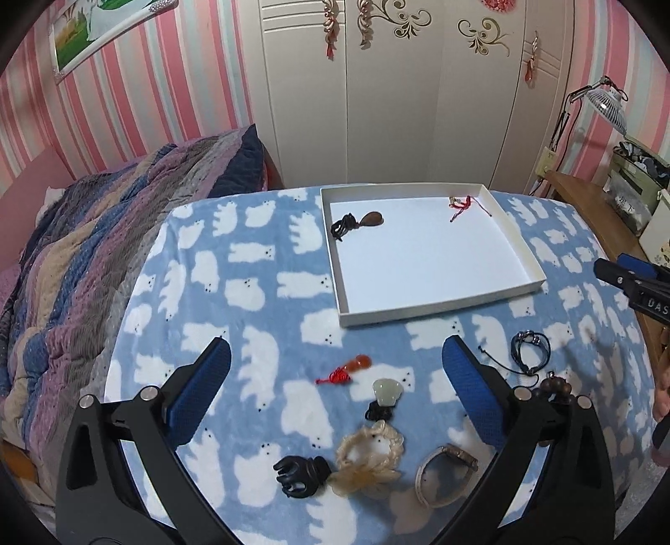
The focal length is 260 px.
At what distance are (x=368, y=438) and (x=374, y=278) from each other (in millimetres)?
208

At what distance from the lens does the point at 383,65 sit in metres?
0.785

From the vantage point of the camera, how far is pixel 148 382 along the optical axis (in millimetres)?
250

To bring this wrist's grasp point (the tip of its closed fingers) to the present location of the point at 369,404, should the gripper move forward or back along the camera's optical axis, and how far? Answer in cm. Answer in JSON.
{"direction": "forward", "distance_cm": 11.3}

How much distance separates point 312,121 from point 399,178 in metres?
0.519

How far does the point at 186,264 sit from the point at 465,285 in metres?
0.432

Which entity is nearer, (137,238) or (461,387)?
(461,387)

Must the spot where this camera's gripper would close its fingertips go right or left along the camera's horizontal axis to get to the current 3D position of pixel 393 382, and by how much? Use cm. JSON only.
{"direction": "right", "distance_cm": 6.5}

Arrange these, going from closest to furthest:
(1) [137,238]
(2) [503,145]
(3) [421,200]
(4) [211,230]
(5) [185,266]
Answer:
(5) [185,266]
(4) [211,230]
(3) [421,200]
(1) [137,238]
(2) [503,145]

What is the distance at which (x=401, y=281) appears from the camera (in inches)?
13.78

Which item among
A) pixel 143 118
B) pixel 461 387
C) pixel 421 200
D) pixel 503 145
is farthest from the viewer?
pixel 143 118

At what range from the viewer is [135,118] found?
1.240m

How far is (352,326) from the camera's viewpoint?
311 millimetres

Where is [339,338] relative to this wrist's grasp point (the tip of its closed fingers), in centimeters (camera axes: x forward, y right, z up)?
(17.2, 0.6, -5.0)

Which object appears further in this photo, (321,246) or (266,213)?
(266,213)

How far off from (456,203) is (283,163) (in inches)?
35.87

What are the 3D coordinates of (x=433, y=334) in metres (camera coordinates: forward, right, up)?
(0.301, 0.124, -0.083)

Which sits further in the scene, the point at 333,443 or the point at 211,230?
the point at 211,230

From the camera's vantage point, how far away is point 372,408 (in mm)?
238

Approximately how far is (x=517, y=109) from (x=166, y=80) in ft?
6.848

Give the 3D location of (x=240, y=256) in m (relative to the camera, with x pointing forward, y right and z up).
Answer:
(0.377, -0.143, 0.017)

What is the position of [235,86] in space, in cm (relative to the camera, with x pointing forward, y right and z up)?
(125.3, -62.9, 114.8)

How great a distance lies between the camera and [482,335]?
295 mm

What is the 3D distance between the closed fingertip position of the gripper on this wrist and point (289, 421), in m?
0.177

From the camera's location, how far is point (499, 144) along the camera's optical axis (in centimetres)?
101.7

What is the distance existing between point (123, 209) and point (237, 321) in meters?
1.062

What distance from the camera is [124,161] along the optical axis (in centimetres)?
148.2
